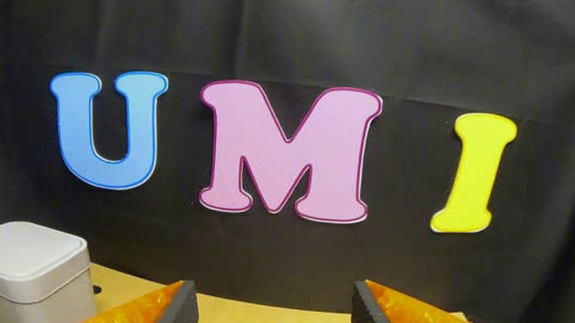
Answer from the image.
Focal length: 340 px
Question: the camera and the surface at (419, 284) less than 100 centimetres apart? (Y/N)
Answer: Y

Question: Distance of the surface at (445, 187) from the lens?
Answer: It's 67.6 centimetres away.

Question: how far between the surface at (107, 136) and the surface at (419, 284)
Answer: approx 86.1 centimetres

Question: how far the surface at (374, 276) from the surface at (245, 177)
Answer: Somewhere around 41.1 centimetres.

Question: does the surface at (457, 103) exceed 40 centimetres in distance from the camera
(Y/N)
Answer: Y

